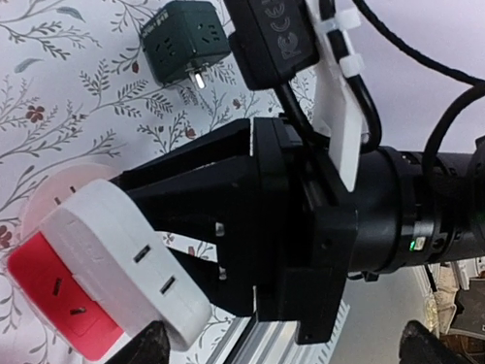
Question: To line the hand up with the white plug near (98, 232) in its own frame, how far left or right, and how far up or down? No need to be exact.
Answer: Move 6 cm to the left and 3 cm up.

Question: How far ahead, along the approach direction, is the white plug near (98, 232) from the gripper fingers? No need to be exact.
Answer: Roughly 1 cm ahead of the tips.

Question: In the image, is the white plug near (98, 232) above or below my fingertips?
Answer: In the image, the white plug near (98, 232) is above the fingertips.

